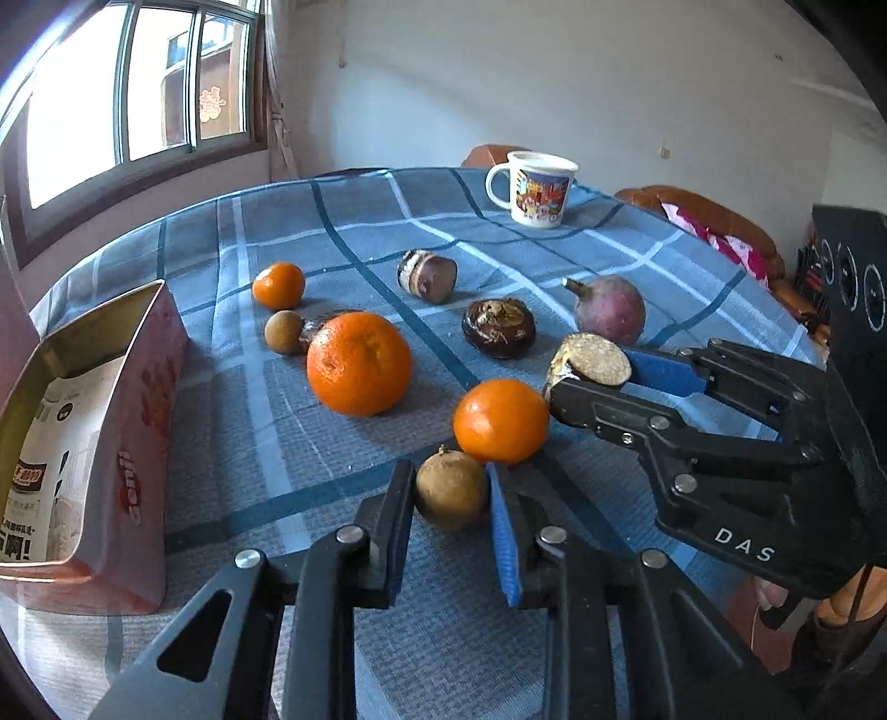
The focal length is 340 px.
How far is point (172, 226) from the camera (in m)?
0.278
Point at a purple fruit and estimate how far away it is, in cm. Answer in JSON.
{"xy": [608, 308], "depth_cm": 18.0}
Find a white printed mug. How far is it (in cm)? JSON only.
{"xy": [540, 183], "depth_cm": 37.2}
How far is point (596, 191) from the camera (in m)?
0.449
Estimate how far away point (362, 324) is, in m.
0.140
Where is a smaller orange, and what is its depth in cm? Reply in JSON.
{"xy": [500, 421], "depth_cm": 12.2}
